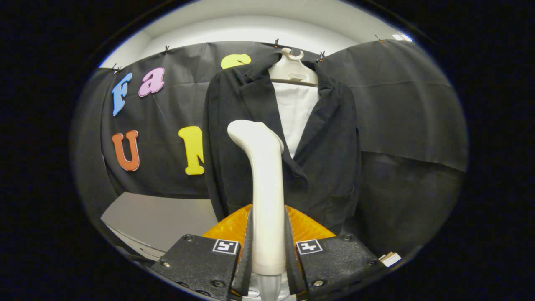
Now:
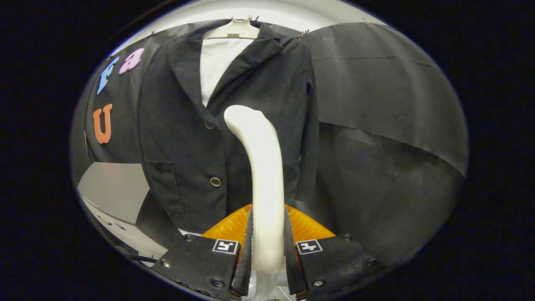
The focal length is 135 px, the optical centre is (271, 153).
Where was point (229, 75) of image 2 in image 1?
[312, 132]
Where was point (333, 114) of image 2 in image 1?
[362, 142]
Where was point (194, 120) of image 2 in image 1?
[288, 170]
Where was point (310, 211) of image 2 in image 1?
[344, 225]
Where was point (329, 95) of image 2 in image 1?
[357, 124]
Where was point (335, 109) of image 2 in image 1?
[364, 137]
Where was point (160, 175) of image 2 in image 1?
hidden
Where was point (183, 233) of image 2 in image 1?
hidden
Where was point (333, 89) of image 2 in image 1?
[360, 119]
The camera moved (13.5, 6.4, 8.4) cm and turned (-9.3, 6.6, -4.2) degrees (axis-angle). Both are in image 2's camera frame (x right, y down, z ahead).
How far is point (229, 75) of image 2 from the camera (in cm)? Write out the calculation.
Match in image 1: (312, 132)
Lens distortion: too large to triangulate
Estimated depth ~ 19.1 cm
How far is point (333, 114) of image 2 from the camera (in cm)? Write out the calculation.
Match in image 1: (362, 142)
Lens distortion: too large to triangulate
Estimated depth ~ 51.4 cm
